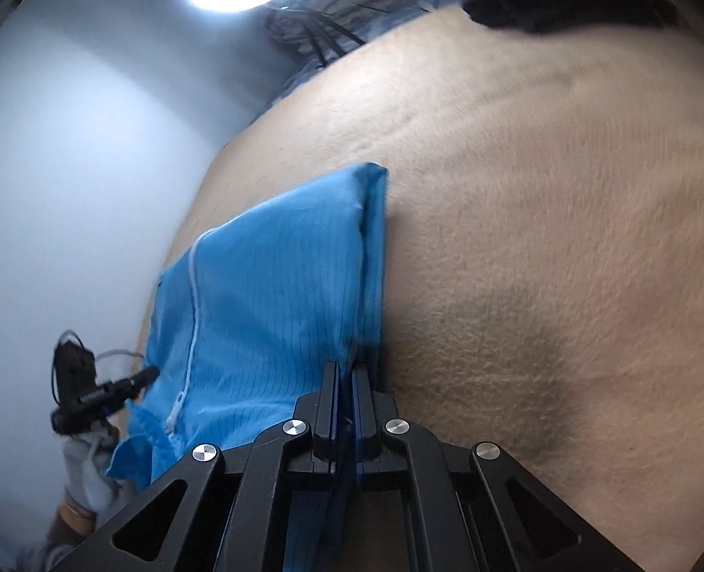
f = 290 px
[INFO] lens-to-blanket at pixel (540, 406) distance (inches): 3.2
[INFO] true distance the point at (523, 257) to the blue garment at pixel (280, 288) (inches): 4.8
[INFO] the blue garment at pixel (280, 288) camera distance (inches): 6.1
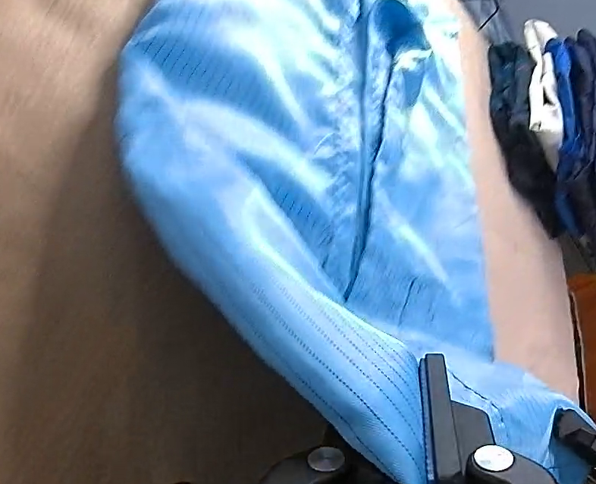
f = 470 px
[INFO] lens-to-point at (254, 456) distance (inches): 7.4
[INFO] true distance the point at (404, 121) to the long blue garment at pixel (282, 133) (inches): 5.4
[INFO] the long blue garment at pixel (282, 133) camera distance (inches): 9.3
